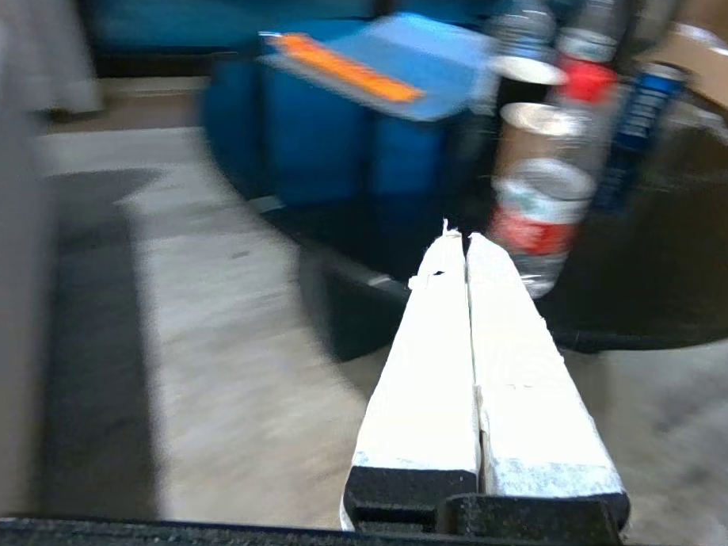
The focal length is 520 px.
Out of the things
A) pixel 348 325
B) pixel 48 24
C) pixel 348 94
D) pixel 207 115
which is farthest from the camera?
pixel 48 24

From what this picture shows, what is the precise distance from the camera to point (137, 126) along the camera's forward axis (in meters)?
1.559

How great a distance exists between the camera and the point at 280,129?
0.697 m

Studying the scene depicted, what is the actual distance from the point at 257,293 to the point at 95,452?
405mm

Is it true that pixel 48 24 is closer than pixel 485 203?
No

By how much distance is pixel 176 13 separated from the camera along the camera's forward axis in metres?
1.757

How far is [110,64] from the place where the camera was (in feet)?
5.792

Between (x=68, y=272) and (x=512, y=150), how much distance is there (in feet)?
3.104

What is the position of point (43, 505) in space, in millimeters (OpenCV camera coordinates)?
(-445, 326, 751)

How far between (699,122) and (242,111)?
0.760m

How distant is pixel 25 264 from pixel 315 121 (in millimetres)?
448

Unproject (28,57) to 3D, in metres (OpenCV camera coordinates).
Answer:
(-0.857, -0.555, 1.403)

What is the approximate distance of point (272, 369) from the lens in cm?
95.0

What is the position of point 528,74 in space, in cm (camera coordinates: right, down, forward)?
(22.3, -26.7, 67.0)

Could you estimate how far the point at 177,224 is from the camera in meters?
1.244

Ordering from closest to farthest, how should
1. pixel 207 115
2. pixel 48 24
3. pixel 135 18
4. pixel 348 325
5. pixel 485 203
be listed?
pixel 485 203, pixel 207 115, pixel 348 325, pixel 48 24, pixel 135 18

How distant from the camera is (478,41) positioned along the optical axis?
1033 millimetres

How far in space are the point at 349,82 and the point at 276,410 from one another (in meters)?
0.560

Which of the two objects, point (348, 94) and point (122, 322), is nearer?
point (348, 94)

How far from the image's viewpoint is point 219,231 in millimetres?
1233

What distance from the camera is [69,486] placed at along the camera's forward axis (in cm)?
77.8

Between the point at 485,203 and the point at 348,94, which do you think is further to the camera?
the point at 348,94

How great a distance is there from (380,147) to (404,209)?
143 mm
